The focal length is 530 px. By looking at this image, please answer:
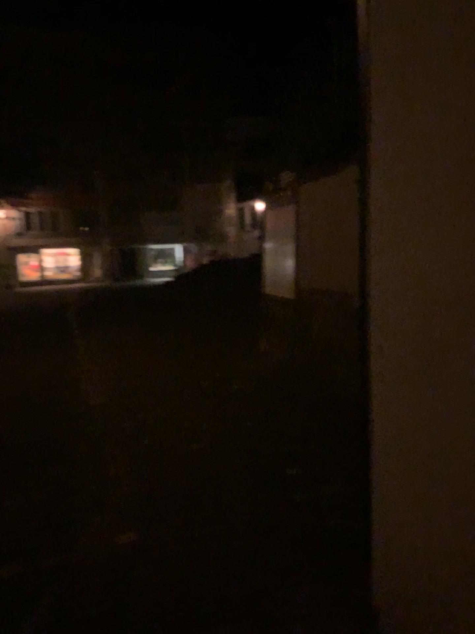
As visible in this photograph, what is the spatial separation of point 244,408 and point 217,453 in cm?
102

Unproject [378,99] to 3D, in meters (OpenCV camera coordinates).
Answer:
(0.41, -0.61, 1.54)

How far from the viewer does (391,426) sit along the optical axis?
63.5 inches

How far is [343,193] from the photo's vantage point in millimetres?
4492

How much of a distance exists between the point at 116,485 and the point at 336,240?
9.05 feet

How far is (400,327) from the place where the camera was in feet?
4.94

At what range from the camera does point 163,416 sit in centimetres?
461

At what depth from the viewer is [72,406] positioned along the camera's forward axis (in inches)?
194

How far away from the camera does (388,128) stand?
4.93 feet

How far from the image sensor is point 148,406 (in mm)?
4887

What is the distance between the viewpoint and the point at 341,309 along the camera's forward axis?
181 inches

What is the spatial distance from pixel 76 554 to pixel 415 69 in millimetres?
2518

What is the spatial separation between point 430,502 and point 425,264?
64 centimetres

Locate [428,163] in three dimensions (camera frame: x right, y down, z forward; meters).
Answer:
(0.48, -0.37, 1.34)

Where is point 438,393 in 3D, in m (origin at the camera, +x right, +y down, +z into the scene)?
(0.52, 0.22, 1.38)

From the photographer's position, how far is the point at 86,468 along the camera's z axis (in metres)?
3.60
